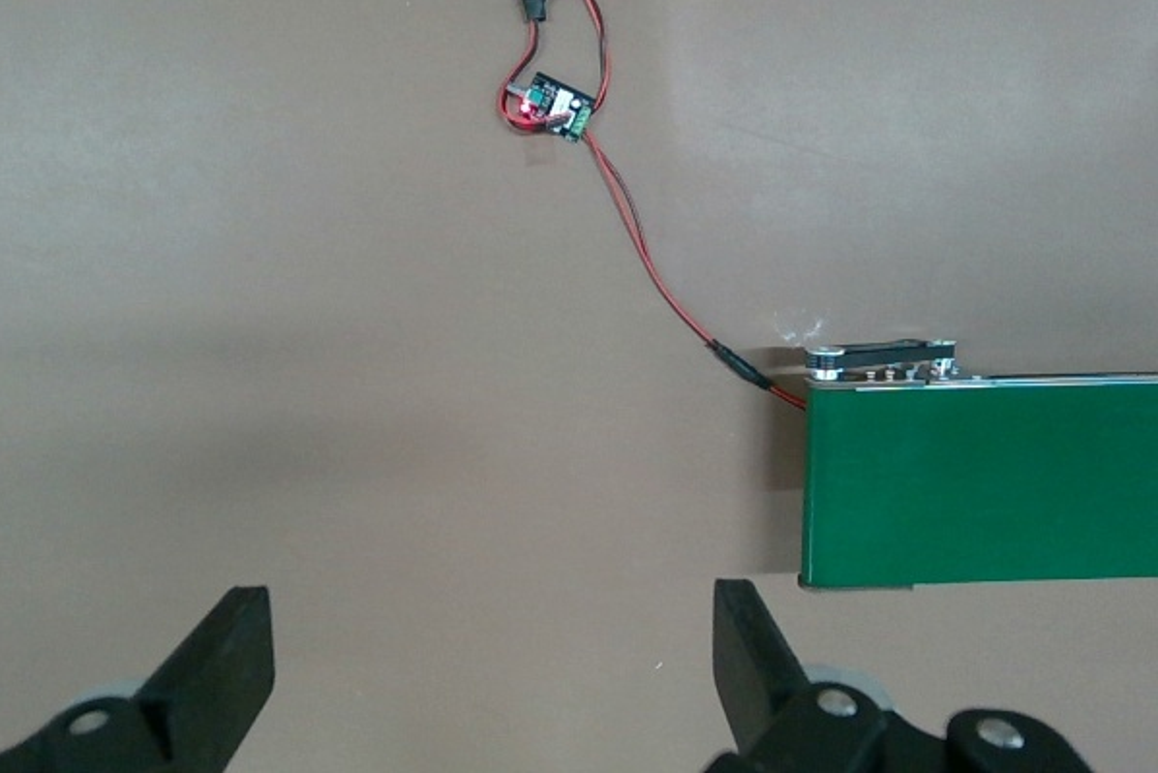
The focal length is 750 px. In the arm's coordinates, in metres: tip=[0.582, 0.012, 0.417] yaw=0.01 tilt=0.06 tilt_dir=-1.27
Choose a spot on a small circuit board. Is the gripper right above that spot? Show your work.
Small circuit board: at (552, 99)
Where the gripper would land: (522, 318)
Gap right in the image ≈ 0.027 m
Gap up in the image ≈ 0.164 m
Image right, in the arm's axes = (cos(yaw), sin(yaw)) = (cos(0.01), sin(0.01)) = (1.000, 0.010)
Image up, in the arm's axes = (-sin(yaw), cos(yaw)) = (-0.010, 1.000)
Move = gap right × image right + gap up × image up = 0.027 × (1.000, 0.010) + 0.164 × (-0.010, 1.000) = (0.025, 0.164) m
Target = tip + move = (0.582, 0.012) + (0.025, 0.164) = (0.607, 0.176) m
Distance to move = √(0.025² + 0.164²) = 0.166 m
Lined up (within 0.02 m)? 0.166 ≥ 0.02, so no
